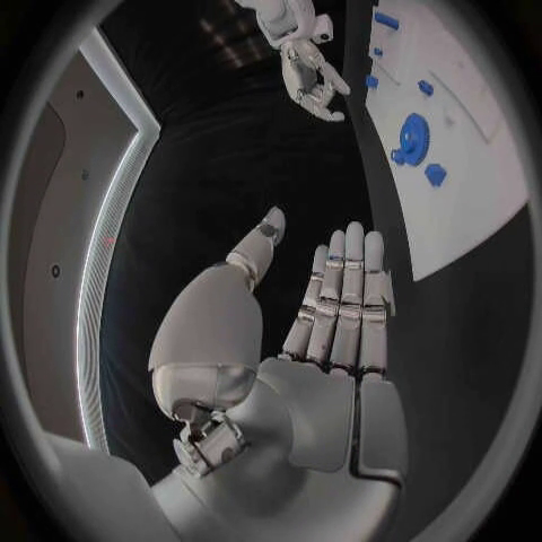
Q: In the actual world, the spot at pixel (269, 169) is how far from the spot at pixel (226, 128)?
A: approx. 0.579 metres
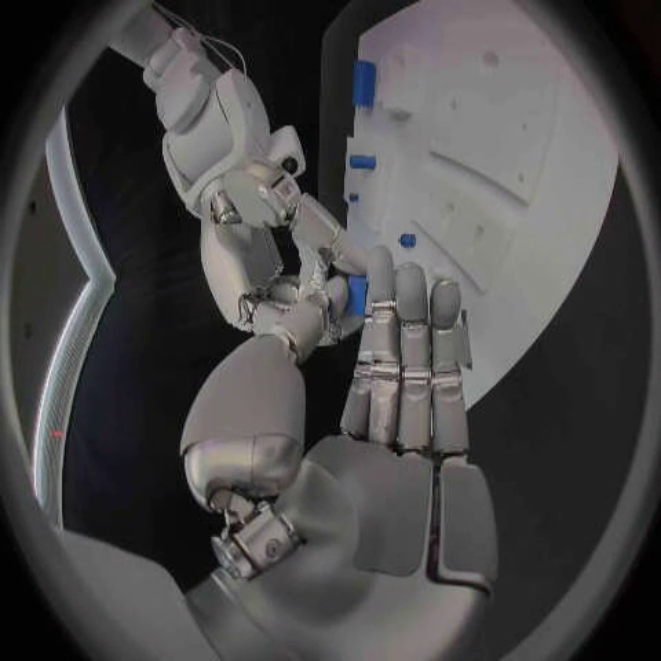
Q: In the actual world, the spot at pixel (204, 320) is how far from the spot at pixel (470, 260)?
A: approx. 1.113 metres
